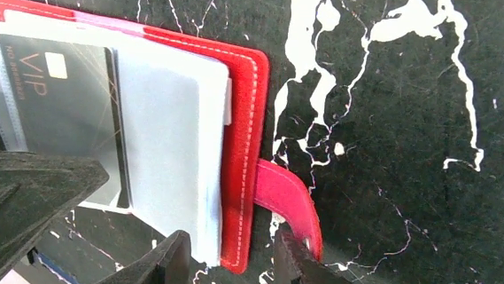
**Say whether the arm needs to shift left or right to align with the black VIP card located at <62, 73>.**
left

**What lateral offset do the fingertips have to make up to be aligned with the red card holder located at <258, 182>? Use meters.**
right: 0.012 meters

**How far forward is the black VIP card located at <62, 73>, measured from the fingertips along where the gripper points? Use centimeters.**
6.9 centimeters

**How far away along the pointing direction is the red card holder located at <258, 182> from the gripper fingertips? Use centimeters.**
2.3 centimeters

